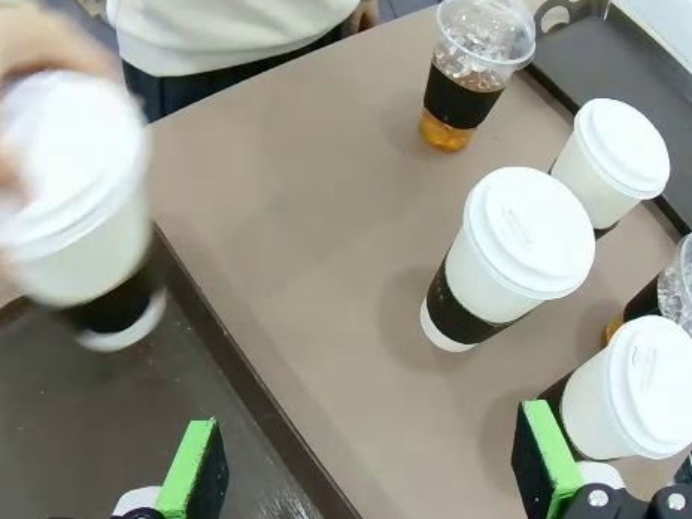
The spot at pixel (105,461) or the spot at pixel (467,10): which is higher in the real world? the spot at pixel (467,10)
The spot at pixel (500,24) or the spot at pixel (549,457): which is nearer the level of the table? the spot at pixel (500,24)
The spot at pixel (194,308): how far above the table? about 1.6 cm
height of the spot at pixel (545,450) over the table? about 31.2 cm
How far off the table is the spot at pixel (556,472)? about 31.8 cm
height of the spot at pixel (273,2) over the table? about 4.0 cm
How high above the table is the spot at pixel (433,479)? about 0.0 cm
